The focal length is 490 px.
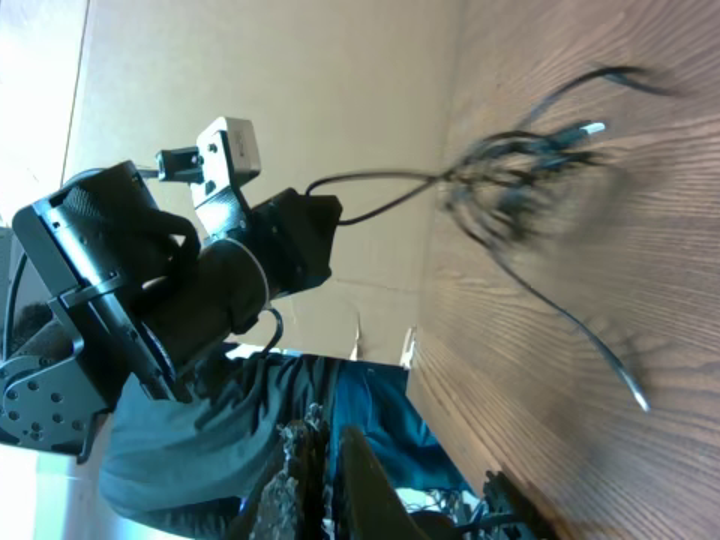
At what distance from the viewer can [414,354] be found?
0.944 m

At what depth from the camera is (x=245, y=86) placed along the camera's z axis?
0.877 metres

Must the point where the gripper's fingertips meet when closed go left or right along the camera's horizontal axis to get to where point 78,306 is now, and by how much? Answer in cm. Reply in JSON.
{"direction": "left", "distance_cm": 14.8}

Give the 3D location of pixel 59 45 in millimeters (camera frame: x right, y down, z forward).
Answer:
(-519, -388, 807)

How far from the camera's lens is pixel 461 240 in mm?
785

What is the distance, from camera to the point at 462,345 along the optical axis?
72.6cm

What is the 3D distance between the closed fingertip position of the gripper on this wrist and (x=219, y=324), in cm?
20.8

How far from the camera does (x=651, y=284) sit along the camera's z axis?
38.7 cm

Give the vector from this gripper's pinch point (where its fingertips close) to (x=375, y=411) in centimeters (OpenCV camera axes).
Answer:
(3.6, 25.5, 90.4)

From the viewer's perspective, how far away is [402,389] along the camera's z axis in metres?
1.004

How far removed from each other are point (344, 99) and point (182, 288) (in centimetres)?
72.1

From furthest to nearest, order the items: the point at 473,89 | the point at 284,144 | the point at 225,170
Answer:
1. the point at 284,144
2. the point at 473,89
3. the point at 225,170

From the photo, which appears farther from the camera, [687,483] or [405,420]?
[405,420]

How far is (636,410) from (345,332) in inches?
24.19

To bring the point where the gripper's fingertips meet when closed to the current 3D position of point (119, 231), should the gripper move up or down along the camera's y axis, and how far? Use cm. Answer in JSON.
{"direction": "up", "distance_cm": 5.4}

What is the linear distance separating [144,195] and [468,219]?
587 millimetres

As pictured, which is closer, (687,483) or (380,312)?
(687,483)

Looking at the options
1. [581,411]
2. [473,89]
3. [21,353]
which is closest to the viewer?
[21,353]

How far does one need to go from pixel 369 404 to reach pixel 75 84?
808 mm

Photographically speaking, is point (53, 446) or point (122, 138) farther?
point (122, 138)

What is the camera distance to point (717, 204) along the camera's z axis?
340 mm

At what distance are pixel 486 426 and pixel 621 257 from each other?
29.3 cm

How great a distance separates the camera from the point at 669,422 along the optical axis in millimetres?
356

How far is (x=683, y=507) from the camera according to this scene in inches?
13.26

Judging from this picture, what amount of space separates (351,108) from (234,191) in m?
0.646

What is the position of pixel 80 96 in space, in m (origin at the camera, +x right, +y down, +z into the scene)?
(-0.491, -0.304, 0.824)

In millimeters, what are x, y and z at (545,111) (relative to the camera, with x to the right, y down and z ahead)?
(216, -185, 578)
